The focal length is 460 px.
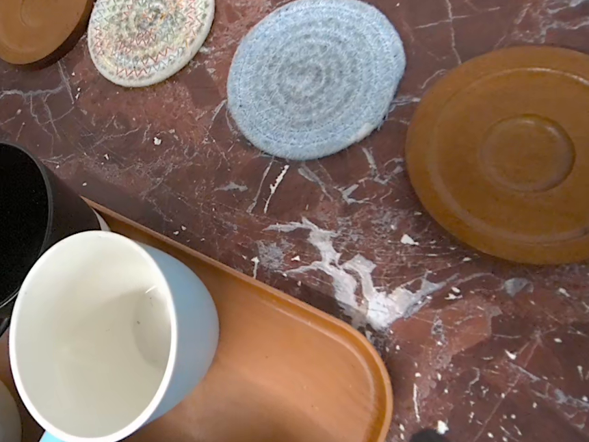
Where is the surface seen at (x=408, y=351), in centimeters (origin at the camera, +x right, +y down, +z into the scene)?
(5.5, 6.3, 27.5)

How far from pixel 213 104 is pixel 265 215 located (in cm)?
8.3

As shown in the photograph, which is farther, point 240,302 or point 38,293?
point 240,302

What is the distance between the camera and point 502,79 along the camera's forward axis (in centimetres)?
28.5

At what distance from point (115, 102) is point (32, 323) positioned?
186 millimetres

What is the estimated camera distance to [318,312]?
0.883 ft

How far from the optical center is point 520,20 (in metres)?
0.299

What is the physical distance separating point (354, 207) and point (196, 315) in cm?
11.9

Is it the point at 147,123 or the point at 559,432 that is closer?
the point at 559,432

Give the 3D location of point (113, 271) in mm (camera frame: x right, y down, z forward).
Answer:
(-96, 26, 235)

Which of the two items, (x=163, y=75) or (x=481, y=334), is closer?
(x=481, y=334)

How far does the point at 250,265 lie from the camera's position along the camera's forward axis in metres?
0.294

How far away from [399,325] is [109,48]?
0.269 m

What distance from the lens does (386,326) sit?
27.9 centimetres

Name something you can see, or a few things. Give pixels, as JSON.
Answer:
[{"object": "light blue mug", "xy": [97, 332]}]

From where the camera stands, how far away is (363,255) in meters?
0.287

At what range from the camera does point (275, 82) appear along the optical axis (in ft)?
1.006

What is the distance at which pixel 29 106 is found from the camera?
1.121 ft
